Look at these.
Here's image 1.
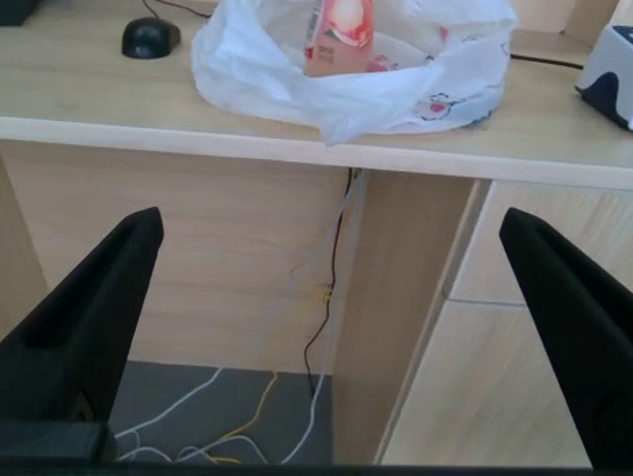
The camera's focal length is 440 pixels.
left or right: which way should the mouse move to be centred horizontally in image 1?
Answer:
right
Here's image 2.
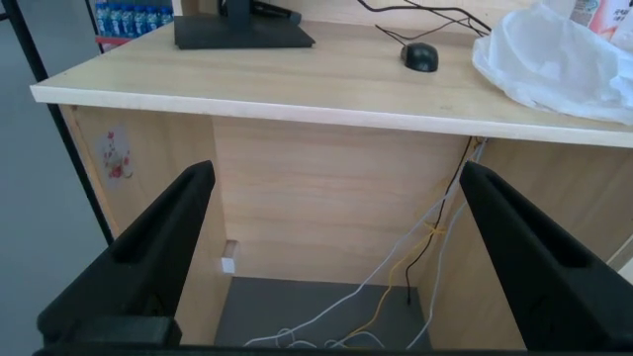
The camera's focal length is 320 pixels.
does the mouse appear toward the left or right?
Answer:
right
